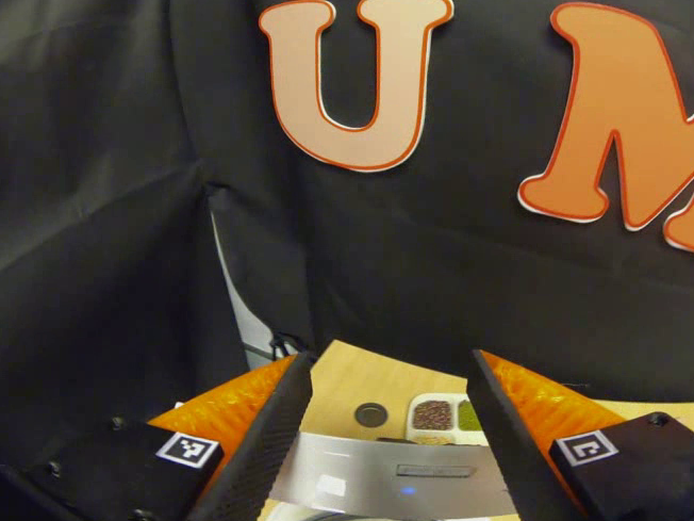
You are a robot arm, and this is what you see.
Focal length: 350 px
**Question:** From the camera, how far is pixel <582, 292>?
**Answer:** Close to 0.418 metres.

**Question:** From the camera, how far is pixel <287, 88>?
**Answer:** Close to 0.521 metres.

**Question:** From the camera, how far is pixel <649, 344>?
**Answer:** Close to 0.372 metres.

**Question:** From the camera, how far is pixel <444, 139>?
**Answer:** Close to 0.419 metres.

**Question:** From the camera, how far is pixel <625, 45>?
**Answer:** Close to 0.208 metres.

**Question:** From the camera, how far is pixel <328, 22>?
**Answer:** Close to 0.401 metres.

